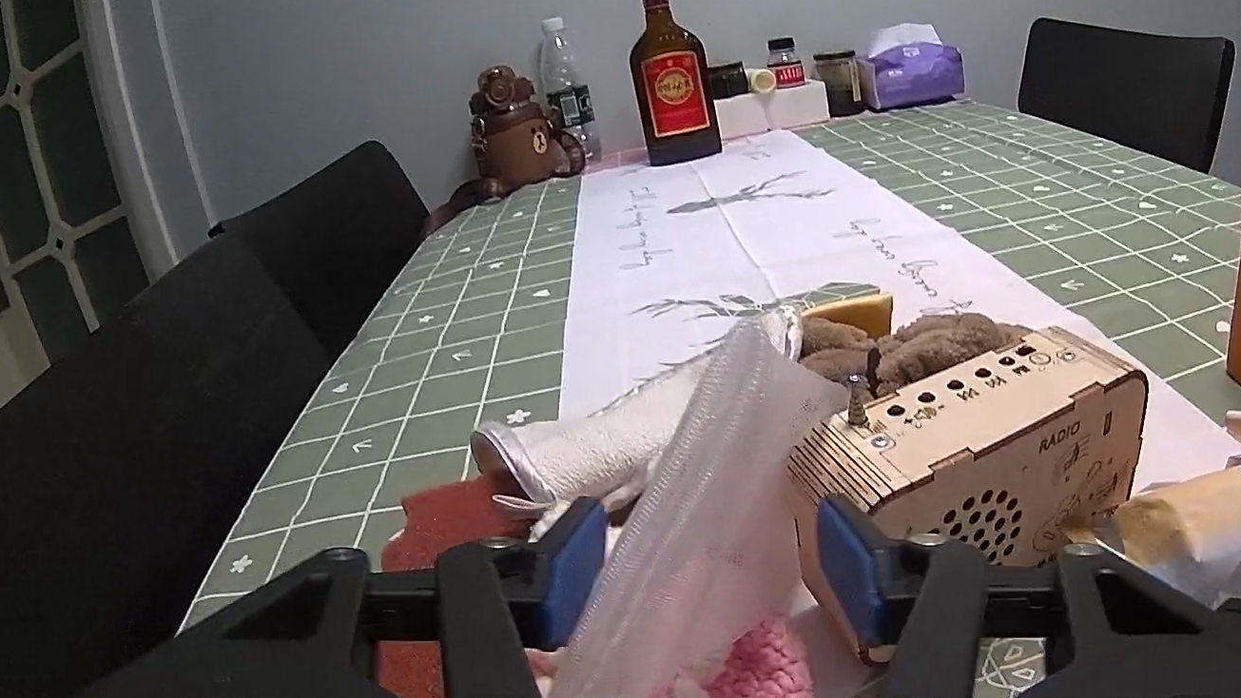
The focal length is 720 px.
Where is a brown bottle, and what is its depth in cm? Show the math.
Location: (677, 108)
Edge pixels: (631, 73), (706, 58)
Size in pixels = sqrt((706 - 631)^2 + (73 - 58)^2) = 76 px
Physical size: about 9.6 cm
Depth = focal length * physical size / size in pixels = 720 * 9.6 / 76 = 90.9 cm
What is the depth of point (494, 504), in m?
0.254
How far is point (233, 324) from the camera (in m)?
0.430
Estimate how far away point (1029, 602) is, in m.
0.093
